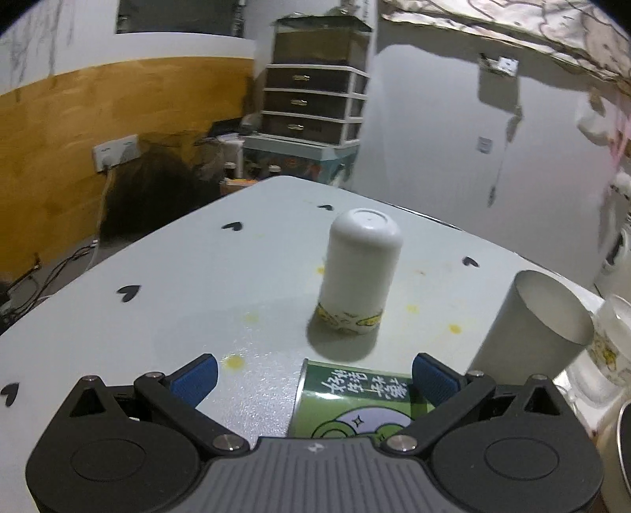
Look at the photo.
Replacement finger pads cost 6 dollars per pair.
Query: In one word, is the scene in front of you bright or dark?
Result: Bright
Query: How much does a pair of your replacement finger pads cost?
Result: 6 dollars
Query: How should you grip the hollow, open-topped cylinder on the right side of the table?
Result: Gently, around its sides
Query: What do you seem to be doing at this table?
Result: Gripping a green item
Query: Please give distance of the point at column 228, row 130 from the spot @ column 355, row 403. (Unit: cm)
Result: The actual distance between the point at column 228, row 130 and the spot @ column 355, row 403 is close to 123.9 centimeters.
